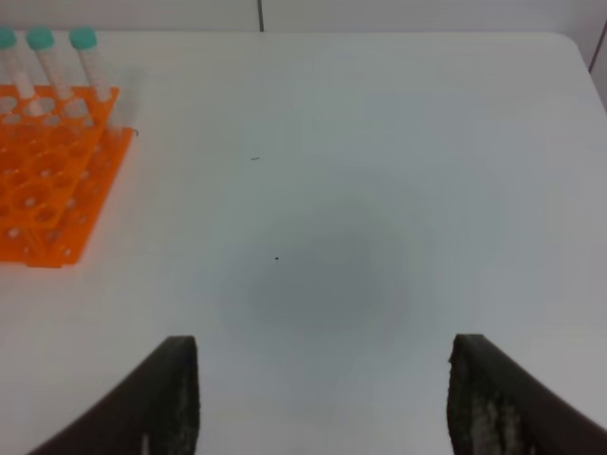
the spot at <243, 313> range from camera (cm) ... 42.8
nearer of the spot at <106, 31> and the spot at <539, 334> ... spot at <539, 334>
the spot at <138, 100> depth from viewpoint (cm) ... 59.7
